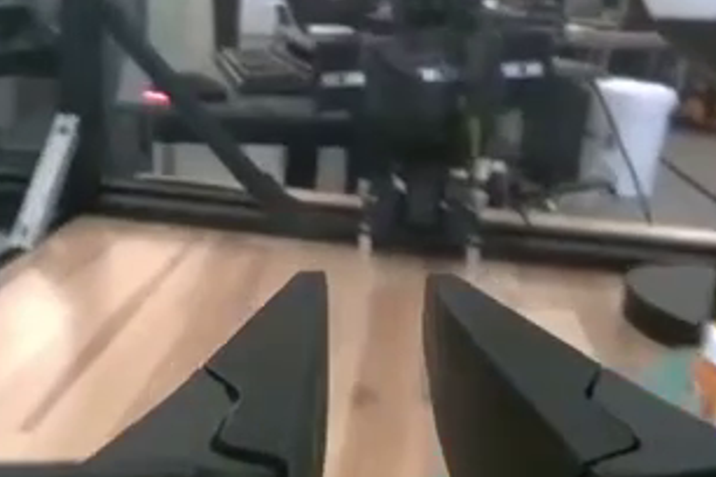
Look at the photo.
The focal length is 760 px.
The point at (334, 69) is 7.3 inches above the table.
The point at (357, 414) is 0.0 inches above the table.
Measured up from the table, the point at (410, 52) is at 8.0 inches.
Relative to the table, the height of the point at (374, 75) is 7.4 inches.
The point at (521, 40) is 8.7 inches above the table.
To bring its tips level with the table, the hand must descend 9.2 inches.
